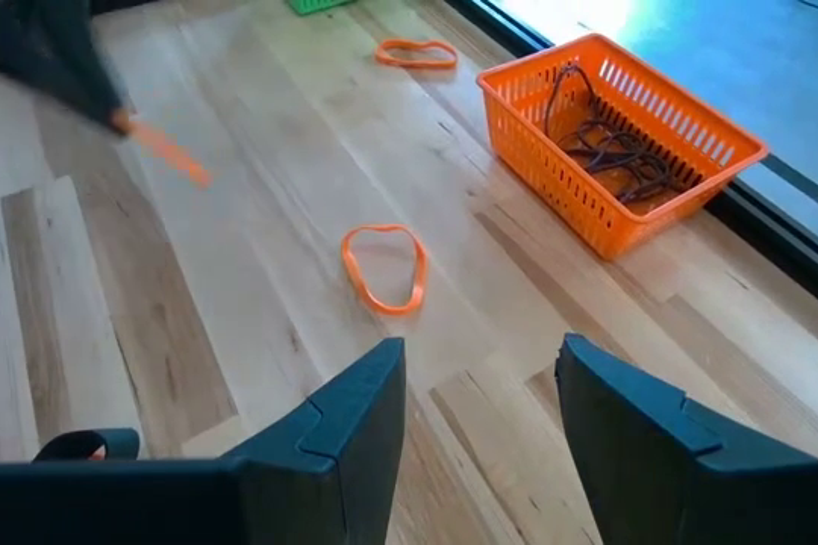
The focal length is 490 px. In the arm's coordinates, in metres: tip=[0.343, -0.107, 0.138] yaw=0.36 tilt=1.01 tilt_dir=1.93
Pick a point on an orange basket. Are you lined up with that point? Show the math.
Orange basket: pixel (706, 149)
Spot straight below the gripper: (463, 503)
Gap right in the image ≈ 0.162 m
Gap up in the image ≈ 0.204 m
Image right, in the arm's axes = (cos(yaw), sin(yaw)) = (cos(0.36), sin(0.36)) = (0.936, 0.352)
Image up, in the arm's axes = (-sin(yaw), cos(yaw)) = (-0.352, 0.936)
Move = gap right × image right + gap up × image up = 0.162 × (0.936, 0.352) + 0.204 × (-0.352, 0.936) = (0.080, 0.248) m
New position = tip + move = (0.343, -0.107) + (0.080, 0.248) = (0.423, 0.141) m
Distance to move = √(0.080² + 0.248²) = 0.261 m
Lined up (within 0.02 m)? 0.261 ≥ 0.02, so no
